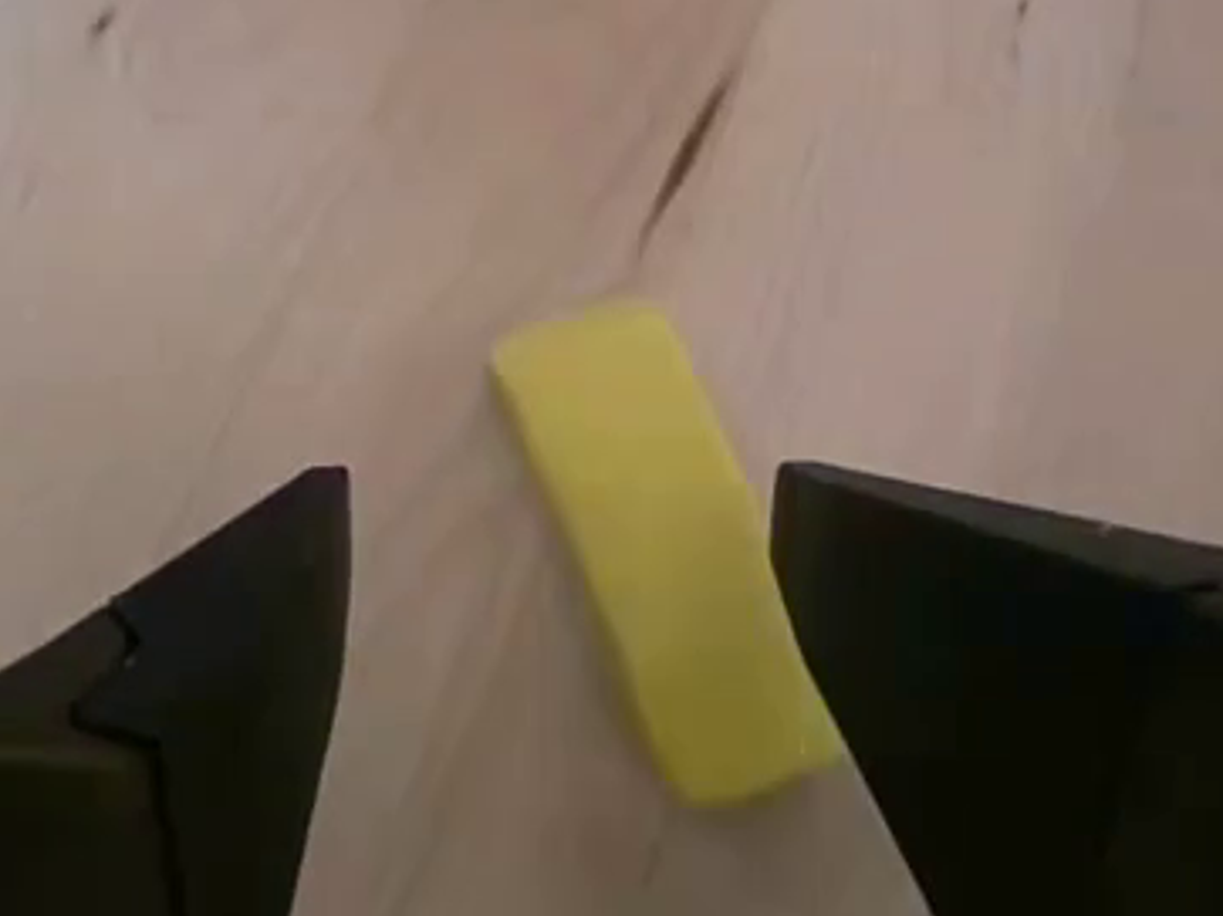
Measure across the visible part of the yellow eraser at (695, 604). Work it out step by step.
Physical size ≈ 5.8 cm
Endpoints: (575, 317), (771, 785)
Size in pixels = √((771 − 575)² + (785 − 317)²) = 507 px
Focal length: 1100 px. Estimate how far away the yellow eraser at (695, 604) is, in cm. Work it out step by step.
Depth = focal length × physical size / size in pixels = 1100 × 5.8 / 507 = 12.6 cm
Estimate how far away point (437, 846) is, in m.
0.12
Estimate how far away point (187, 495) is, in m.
0.14
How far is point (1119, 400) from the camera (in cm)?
13.7
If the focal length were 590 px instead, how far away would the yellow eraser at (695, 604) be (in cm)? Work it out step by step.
Depth = focal length × physical size / size in pixels = 590 × 5.8 / 507 = 6.7 cm
